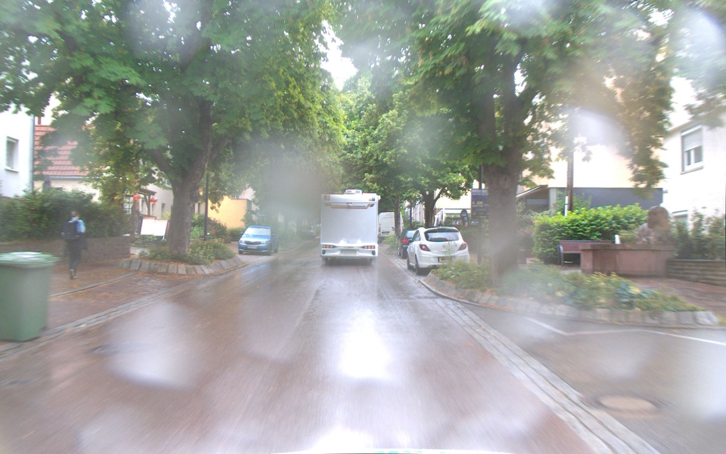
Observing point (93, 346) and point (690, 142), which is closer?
point (93, 346)

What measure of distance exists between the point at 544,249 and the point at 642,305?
1227 cm

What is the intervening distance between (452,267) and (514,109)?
458 cm

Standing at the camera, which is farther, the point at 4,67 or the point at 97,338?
the point at 4,67

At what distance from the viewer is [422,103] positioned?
682 inches

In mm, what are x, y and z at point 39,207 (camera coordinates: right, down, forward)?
(-9247, -424, 17163)

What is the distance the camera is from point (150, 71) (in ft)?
54.6

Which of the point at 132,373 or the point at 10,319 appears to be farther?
the point at 10,319

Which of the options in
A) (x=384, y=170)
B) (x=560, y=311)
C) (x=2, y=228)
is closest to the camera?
(x=560, y=311)

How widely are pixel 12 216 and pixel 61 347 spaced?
10.8 metres

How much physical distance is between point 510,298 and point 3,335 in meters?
8.26

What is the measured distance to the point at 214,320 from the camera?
9784mm

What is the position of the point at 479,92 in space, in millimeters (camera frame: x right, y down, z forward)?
(2371, -2670, 13065)

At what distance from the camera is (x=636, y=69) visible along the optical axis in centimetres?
1197

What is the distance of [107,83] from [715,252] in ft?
54.3

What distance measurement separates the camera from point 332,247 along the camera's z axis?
2293 centimetres

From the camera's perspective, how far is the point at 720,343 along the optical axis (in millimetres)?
8076

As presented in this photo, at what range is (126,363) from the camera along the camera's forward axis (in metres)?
6.66

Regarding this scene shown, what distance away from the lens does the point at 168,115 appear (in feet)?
61.0

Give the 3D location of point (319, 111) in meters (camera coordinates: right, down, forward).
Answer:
(-1.91, -4.11, 23.57)

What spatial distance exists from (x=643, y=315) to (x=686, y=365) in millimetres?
3283

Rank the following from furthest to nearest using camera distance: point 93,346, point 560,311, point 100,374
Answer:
1. point 560,311
2. point 93,346
3. point 100,374

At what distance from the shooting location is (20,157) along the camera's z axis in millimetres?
23358
